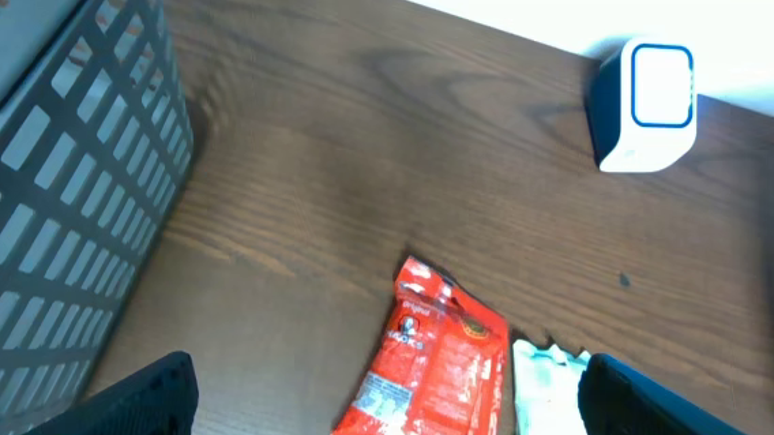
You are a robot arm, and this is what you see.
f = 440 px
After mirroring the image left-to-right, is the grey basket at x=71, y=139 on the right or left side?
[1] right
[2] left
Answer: [1]
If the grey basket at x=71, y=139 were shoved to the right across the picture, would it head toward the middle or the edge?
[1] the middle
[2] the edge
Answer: [1]
